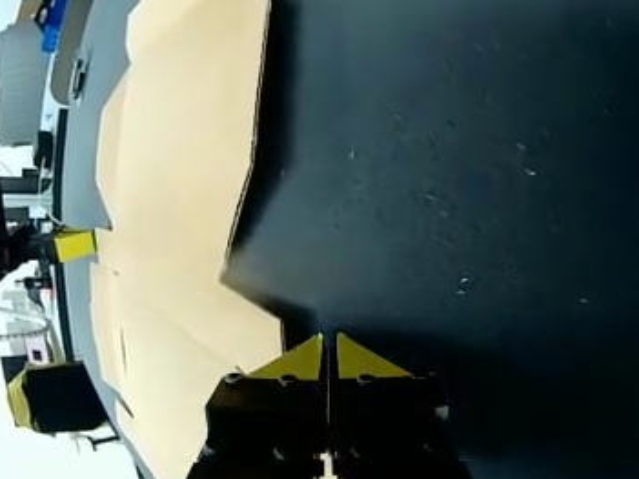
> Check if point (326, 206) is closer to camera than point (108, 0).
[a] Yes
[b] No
a
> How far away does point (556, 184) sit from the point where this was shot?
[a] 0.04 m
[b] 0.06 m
b
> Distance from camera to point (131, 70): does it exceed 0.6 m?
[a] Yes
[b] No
b
